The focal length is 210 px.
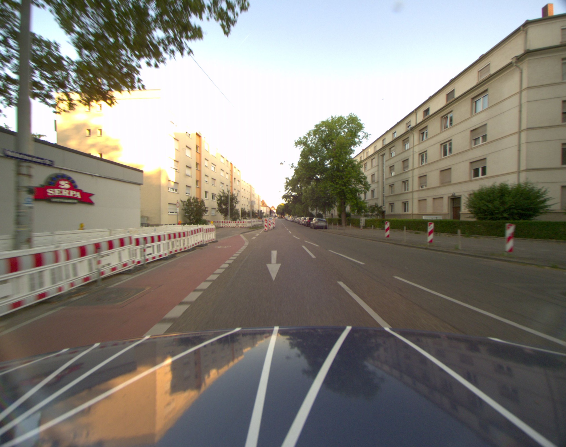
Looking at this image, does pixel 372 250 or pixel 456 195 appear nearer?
pixel 372 250

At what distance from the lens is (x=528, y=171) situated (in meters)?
16.2

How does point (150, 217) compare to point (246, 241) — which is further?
point (150, 217)

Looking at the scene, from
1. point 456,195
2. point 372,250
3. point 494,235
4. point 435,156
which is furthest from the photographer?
point 435,156

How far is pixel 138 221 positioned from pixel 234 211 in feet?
111

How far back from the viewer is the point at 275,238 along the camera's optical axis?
56.4 feet

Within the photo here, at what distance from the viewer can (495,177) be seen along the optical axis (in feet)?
60.2

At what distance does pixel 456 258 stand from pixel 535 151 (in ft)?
49.9

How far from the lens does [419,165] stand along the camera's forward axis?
2820 cm

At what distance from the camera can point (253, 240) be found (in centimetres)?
1634

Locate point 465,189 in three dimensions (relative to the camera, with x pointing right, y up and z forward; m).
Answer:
(17.72, 3.30, 21.35)

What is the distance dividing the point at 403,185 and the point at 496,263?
2724 centimetres

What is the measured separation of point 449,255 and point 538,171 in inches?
562

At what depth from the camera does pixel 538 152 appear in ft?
52.7

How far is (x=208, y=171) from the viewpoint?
36.6m

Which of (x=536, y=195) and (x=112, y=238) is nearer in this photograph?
(x=112, y=238)

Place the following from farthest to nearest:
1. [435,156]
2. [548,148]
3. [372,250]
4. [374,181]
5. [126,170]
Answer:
[374,181], [435,156], [548,148], [126,170], [372,250]

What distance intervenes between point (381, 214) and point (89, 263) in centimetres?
3714

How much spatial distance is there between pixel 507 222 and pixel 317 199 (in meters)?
32.3

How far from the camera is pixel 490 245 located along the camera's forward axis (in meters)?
11.6

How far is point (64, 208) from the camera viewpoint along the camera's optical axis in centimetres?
873

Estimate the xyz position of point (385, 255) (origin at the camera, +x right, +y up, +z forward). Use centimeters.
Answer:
(435, -134, 930)

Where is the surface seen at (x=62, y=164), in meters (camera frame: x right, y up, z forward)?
(-9.14, 2.45, 8.54)
